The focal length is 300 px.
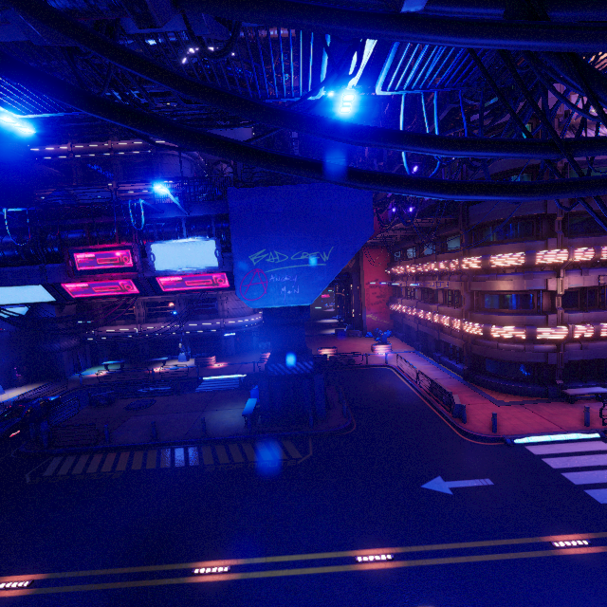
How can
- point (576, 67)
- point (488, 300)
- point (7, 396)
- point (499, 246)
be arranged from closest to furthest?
point (576, 67) → point (499, 246) → point (488, 300) → point (7, 396)

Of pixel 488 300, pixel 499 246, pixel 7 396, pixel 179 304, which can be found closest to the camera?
pixel 499 246

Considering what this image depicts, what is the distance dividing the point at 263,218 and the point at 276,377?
965cm

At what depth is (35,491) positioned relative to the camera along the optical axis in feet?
45.8

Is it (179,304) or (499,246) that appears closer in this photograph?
(499,246)

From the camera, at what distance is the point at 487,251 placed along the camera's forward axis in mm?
20688

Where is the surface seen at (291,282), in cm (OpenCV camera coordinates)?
(-61, -110, 1570)

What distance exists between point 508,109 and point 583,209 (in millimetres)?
22836

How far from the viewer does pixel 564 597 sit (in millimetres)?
8078

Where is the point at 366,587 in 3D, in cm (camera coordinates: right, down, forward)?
(180, 812, 867)

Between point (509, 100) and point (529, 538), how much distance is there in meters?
12.8

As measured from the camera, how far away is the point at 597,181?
7.28ft

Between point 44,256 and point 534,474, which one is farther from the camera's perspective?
point 44,256

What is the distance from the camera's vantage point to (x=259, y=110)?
7.59 feet

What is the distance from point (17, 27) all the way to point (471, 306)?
83.7 ft

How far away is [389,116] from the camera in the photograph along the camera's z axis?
16.6 meters

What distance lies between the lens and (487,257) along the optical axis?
2009cm

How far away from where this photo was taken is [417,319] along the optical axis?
33.0 metres

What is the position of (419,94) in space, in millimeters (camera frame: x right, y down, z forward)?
(4615, -8306, 12055)

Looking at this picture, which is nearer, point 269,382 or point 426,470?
point 426,470

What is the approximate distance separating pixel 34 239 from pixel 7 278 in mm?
2586

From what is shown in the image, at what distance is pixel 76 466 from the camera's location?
51.9 ft

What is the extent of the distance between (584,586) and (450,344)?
20503 millimetres
